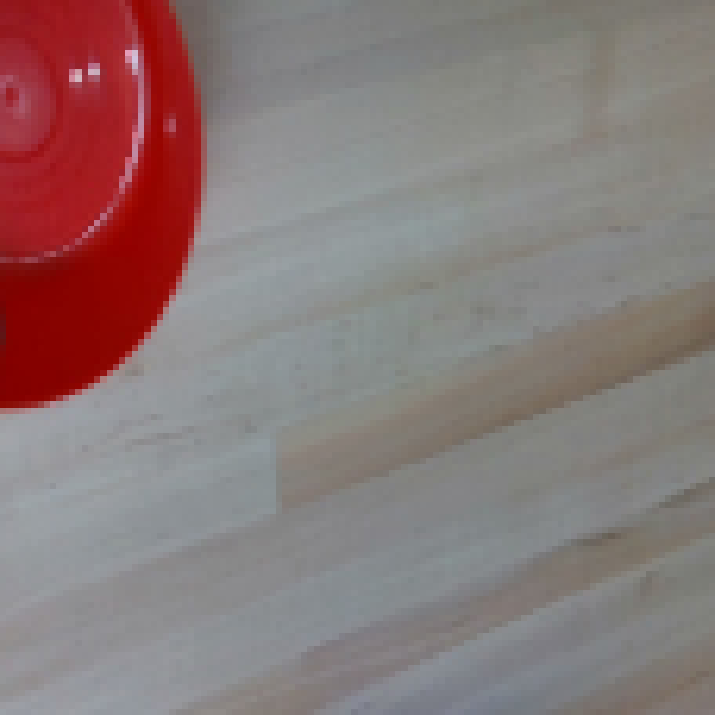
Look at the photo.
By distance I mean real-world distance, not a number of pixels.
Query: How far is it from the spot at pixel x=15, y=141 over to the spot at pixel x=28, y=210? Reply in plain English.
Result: As the crow flies, the spot at pixel x=15, y=141 to the spot at pixel x=28, y=210 is 1.9 cm.
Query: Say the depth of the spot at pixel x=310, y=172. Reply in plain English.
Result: The range from the camera to the spot at pixel x=310, y=172 is 32.4 cm.
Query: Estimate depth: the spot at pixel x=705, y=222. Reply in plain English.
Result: The range from the camera to the spot at pixel x=705, y=222 is 39.8 cm.
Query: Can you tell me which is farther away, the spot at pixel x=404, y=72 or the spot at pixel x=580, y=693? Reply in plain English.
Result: Between the spot at pixel x=404, y=72 and the spot at pixel x=580, y=693, the more distant from the lens is the spot at pixel x=580, y=693.
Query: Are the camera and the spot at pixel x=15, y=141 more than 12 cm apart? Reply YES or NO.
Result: YES
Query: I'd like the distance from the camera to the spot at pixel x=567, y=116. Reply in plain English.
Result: The z-distance from the camera to the spot at pixel x=567, y=116 is 35.2 cm.
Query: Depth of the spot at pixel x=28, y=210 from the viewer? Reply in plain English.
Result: Relative to the camera, the spot at pixel x=28, y=210 sits at a depth of 28.7 cm.
